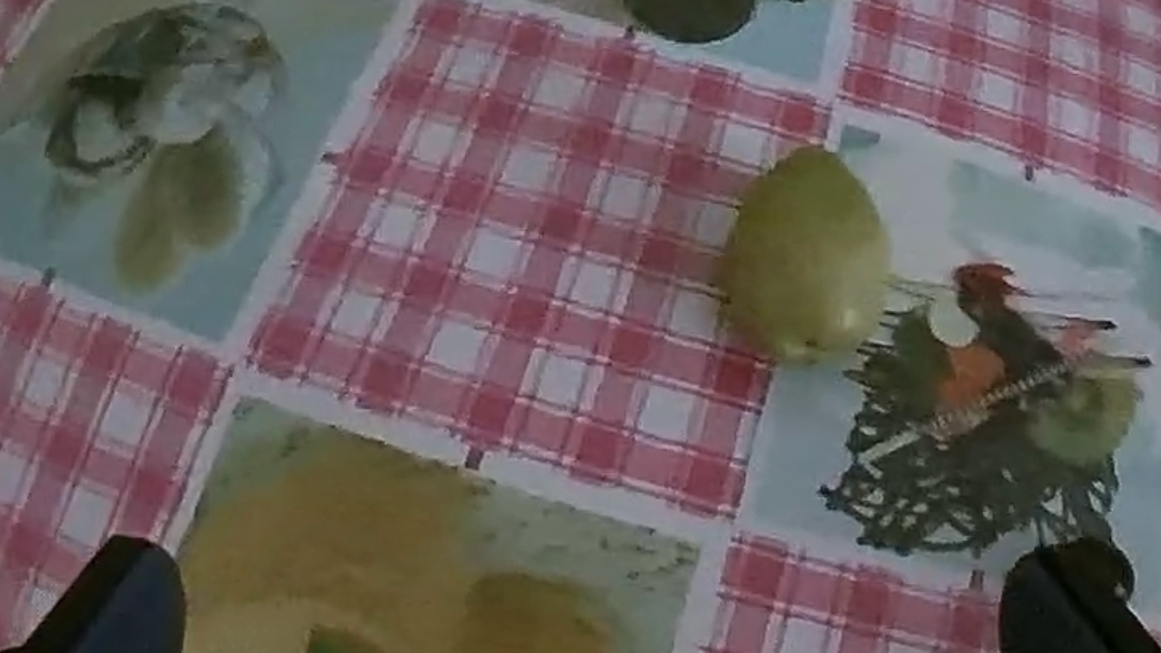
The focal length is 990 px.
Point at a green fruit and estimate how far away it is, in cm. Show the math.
Location: (802, 273)
Edge pixels: (749, 186), (863, 339)
Span in pixels = sqrt((863 - 749)^2 + (339 - 186)^2) = 191 px
Actual span: about 4.4 cm
Distance = focal length * actual span / span in pixels = 990 * 4.4 / 191 = 22.8 cm
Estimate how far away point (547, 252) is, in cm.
24.9
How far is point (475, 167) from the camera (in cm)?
25.9
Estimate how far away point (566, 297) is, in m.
0.243
